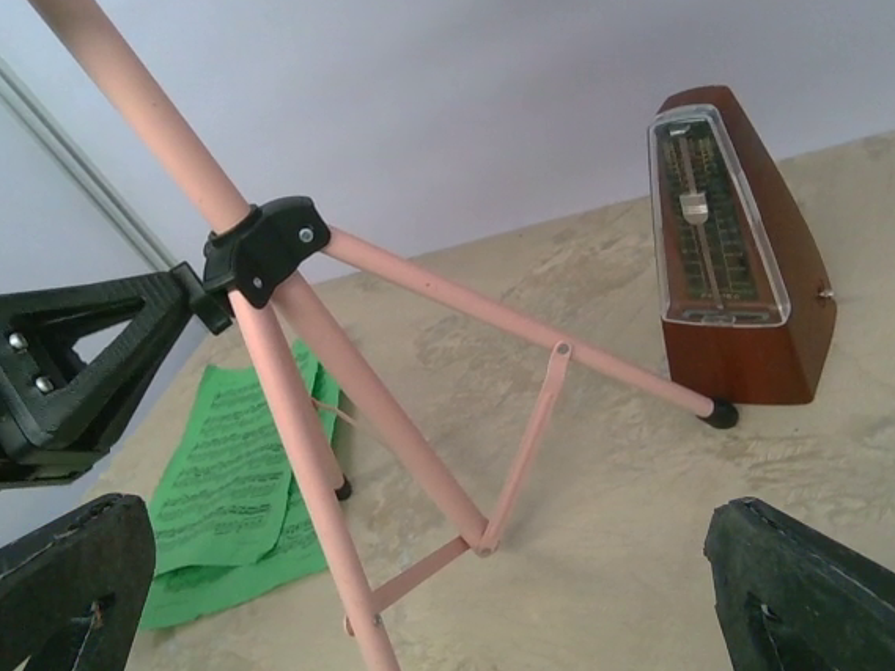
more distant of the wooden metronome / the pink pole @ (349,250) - the wooden metronome
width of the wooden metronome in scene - 101 mm
